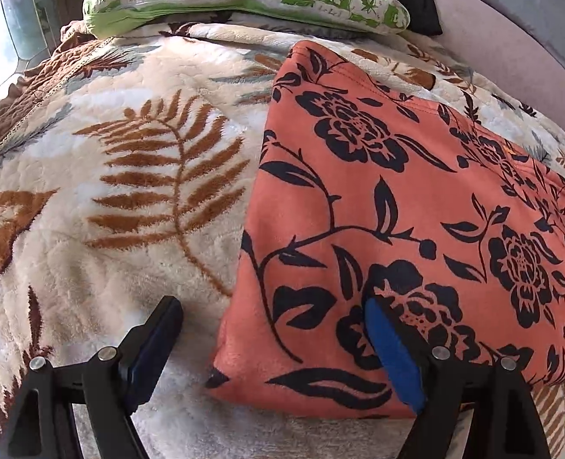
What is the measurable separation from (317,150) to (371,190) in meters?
0.035

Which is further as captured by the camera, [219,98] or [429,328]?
[219,98]

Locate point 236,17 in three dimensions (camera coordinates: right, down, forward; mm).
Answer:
(-64, -317, 299)

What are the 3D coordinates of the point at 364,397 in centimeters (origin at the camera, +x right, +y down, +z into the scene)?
(3.2, 6.3, 8.2)

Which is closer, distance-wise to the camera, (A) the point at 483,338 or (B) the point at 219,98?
(A) the point at 483,338

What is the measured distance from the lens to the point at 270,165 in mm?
122

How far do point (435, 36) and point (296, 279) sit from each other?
530 mm

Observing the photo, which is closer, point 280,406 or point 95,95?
point 280,406

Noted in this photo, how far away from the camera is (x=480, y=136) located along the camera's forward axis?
0.205 metres

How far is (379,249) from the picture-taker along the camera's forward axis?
117 mm

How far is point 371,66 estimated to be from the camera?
0.241 m

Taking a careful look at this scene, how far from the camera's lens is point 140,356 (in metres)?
0.069

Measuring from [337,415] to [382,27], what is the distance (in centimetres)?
43.4

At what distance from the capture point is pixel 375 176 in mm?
137

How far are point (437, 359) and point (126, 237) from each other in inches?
5.89

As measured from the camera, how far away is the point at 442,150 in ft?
0.555

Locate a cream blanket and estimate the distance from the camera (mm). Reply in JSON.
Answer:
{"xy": [98, 212], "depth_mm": 128}

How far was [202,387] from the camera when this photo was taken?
3.65 inches
